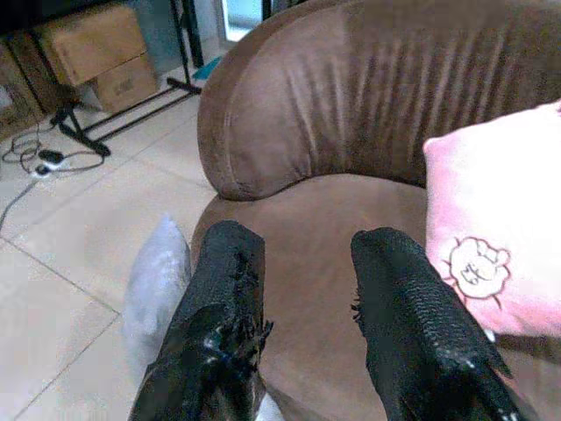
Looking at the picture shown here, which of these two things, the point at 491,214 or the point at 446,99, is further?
the point at 446,99

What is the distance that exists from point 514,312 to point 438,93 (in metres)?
0.443

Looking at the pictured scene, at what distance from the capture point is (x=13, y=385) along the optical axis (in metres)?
0.891

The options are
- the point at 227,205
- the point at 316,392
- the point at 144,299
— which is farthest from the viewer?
the point at 227,205

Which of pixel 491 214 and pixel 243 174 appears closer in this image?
pixel 491 214

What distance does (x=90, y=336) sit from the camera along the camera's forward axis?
3.188ft

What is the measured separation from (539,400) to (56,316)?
1.131m

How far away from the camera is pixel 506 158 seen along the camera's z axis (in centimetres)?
54.1

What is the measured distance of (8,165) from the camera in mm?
1549

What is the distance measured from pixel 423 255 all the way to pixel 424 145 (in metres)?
0.699

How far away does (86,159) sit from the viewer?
156.1 cm

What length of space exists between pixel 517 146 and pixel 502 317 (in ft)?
0.862

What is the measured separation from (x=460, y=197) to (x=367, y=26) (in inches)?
15.88

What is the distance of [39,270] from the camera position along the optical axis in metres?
1.137

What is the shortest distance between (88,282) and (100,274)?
40mm

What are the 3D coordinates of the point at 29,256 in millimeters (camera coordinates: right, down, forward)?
(-848, 165, 1180)

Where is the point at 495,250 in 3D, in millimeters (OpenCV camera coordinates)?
(285, 58, 478)

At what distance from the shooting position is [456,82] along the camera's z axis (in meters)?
0.691

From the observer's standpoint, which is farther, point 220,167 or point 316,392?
point 220,167

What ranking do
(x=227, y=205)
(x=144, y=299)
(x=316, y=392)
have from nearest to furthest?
(x=316, y=392) < (x=144, y=299) < (x=227, y=205)

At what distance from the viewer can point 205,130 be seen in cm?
69.0

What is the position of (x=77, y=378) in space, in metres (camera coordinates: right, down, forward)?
(-0.520, 0.432, 0.894)

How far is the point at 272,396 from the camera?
0.520 metres
